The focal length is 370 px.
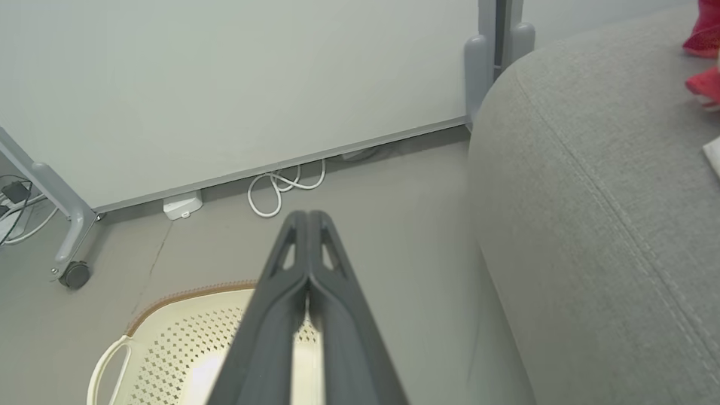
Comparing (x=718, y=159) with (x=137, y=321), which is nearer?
(x=718, y=159)

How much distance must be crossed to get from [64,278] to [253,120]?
1.818 ft

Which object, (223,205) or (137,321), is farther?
(223,205)

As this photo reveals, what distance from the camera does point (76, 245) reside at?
77.4cm

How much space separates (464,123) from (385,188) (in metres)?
0.210

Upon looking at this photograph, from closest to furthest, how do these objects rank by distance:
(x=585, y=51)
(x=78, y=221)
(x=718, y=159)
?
1. (x=718, y=159)
2. (x=585, y=51)
3. (x=78, y=221)

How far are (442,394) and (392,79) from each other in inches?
20.86

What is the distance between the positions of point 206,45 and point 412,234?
1.645 feet

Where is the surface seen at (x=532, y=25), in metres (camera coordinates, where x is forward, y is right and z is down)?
(0.666, 0.294, -0.306)

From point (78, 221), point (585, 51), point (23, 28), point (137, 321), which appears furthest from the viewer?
point (78, 221)

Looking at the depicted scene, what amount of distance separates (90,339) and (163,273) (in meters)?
0.184

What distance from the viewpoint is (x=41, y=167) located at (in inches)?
28.76

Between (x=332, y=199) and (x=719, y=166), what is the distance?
63.6cm

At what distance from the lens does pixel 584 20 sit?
672 millimetres

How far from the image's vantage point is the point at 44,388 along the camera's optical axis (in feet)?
1.972

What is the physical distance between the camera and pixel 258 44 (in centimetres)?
62.4

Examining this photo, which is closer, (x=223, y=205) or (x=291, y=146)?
(x=291, y=146)

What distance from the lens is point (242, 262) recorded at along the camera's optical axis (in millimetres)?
727

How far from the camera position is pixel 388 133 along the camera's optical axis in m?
0.789

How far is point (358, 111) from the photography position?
743 millimetres

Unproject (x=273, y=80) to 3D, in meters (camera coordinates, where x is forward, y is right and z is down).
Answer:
(0.673, -0.163, -0.229)

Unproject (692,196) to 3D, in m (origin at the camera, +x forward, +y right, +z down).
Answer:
(0.230, 0.192, -0.003)

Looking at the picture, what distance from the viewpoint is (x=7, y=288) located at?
2.669 ft
